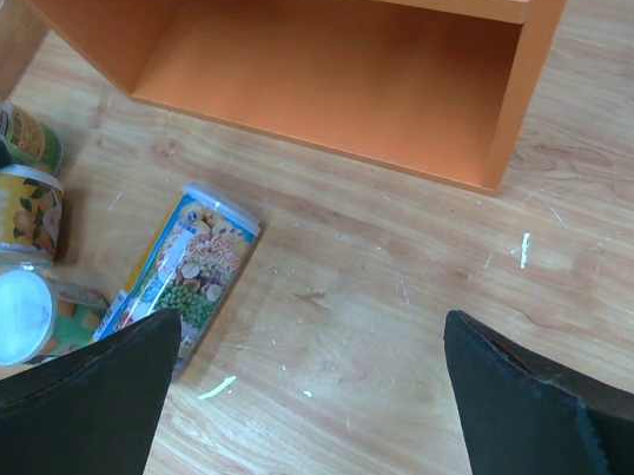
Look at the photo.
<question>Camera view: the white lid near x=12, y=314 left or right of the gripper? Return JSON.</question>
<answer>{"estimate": "left"}</answer>
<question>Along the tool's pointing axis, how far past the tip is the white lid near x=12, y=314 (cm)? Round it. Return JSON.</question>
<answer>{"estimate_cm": 10}</answer>
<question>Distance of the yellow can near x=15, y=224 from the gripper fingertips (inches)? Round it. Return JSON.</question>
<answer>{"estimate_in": 13}</answer>
